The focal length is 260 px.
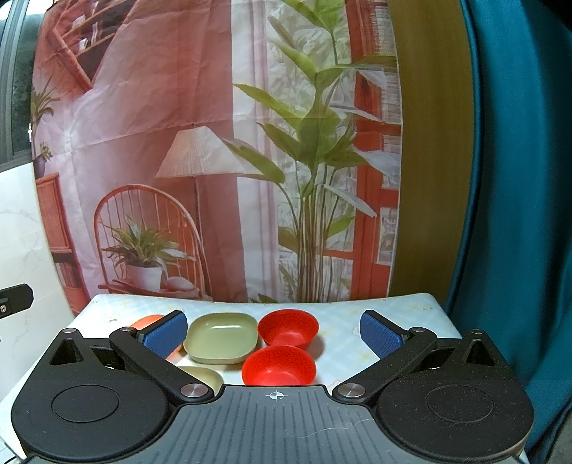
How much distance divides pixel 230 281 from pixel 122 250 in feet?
1.21

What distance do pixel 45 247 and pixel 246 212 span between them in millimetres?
990

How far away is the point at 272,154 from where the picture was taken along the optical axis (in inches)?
23.30

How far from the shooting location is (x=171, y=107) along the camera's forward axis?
57.0cm

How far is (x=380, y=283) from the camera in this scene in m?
0.67

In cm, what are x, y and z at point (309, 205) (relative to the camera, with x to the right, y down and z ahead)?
(8.4, -10.4, 62.5)

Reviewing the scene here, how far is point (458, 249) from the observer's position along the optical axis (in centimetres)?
66.3

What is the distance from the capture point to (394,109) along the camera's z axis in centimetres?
50.5

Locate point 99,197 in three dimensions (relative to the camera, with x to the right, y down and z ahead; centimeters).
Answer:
(-54.0, -16.1, 69.5)

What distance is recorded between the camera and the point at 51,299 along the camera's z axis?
2.990 ft

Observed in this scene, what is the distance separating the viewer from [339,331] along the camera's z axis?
546mm

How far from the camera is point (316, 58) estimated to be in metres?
0.49

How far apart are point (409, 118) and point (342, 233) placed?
332 millimetres

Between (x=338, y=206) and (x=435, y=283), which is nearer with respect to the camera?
(x=338, y=206)

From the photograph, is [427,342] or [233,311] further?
[233,311]

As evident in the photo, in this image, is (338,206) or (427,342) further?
(338,206)

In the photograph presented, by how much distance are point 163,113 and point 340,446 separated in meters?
0.72

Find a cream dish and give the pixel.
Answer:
(201, 376)
